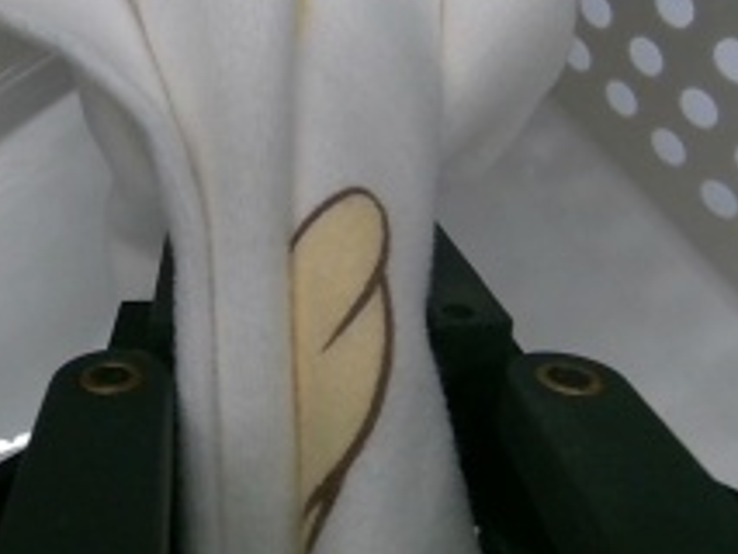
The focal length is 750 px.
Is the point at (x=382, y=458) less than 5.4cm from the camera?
no

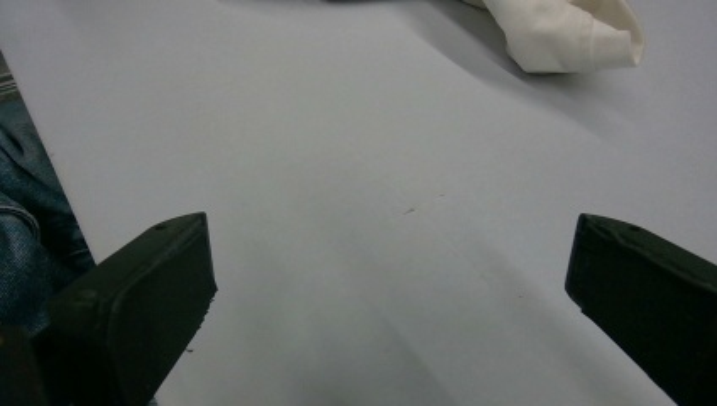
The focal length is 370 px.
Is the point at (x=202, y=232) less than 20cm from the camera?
yes

